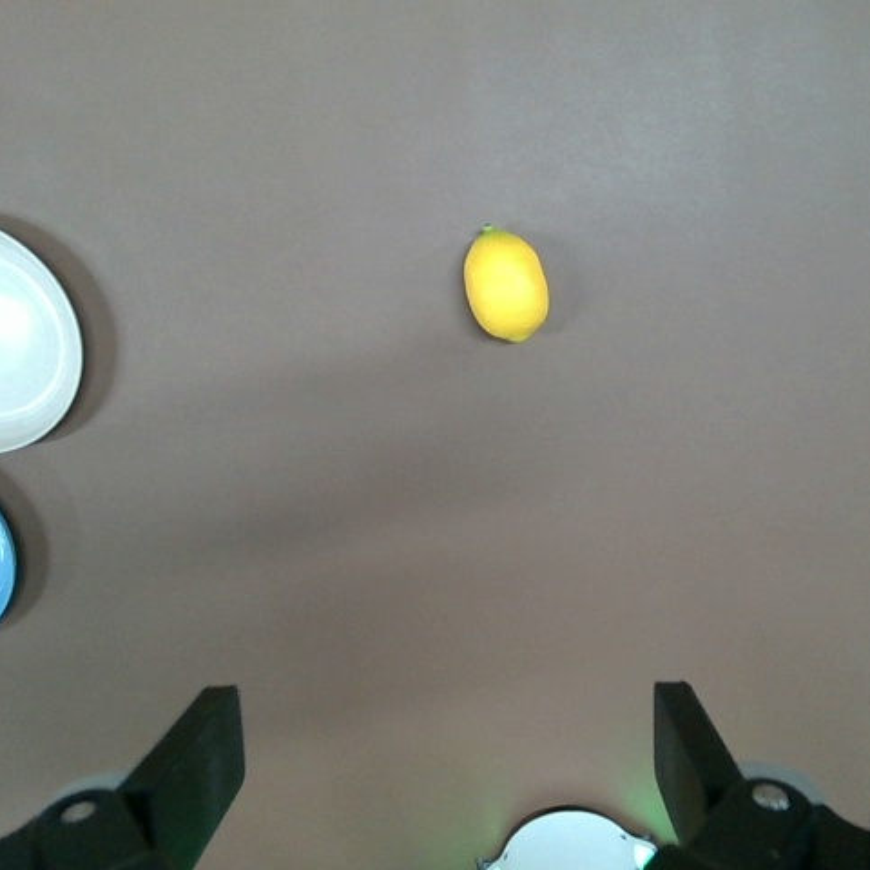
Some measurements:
Operator: What's the grasp width for the lemon? Measure in meters.
Robot: 0.062
Operator: If I'm looking through this camera, how far away is the lemon? Measure in meters.
Robot: 0.524
